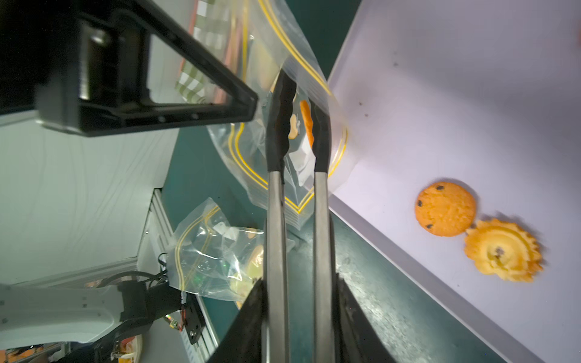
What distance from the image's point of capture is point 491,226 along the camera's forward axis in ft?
0.499

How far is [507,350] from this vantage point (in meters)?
0.147

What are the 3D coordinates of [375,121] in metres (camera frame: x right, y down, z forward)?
(0.081, -0.054, 0.214)

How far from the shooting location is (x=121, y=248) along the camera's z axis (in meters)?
0.670

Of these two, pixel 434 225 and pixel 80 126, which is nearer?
pixel 80 126

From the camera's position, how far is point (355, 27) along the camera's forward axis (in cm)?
23.3

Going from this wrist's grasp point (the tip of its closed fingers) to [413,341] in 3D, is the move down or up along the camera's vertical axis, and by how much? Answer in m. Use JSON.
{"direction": "down", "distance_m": 0.089}

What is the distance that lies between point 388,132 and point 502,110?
0.082m

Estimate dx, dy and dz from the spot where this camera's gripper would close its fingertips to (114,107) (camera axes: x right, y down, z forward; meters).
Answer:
(-0.088, -0.082, 0.002)

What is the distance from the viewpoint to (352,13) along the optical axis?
240 millimetres

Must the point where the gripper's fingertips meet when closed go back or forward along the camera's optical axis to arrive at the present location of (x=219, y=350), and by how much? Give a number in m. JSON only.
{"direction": "back", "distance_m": 0.034}

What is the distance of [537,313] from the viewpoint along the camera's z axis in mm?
139

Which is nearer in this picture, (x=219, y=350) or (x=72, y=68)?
(x=219, y=350)

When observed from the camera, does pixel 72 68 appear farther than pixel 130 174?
No

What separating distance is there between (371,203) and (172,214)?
54.4cm

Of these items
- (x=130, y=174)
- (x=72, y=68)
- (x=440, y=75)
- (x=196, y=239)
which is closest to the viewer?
(x=72, y=68)

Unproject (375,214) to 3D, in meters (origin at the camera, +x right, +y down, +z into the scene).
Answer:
(0.079, 0.036, 0.209)

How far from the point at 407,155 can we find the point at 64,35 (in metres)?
0.227

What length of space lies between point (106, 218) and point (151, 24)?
2.358ft

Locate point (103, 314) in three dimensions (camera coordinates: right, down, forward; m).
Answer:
(-0.291, 0.191, 0.303)

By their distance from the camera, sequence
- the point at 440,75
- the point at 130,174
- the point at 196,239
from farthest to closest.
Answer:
the point at 130,174 > the point at 196,239 > the point at 440,75

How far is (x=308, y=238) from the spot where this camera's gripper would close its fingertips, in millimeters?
169

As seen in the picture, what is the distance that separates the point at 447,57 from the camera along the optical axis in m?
0.177

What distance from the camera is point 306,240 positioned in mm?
263

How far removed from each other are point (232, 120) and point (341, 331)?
0.364 feet

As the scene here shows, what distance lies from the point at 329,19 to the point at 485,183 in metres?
0.240

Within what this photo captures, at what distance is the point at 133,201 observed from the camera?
60.4 centimetres
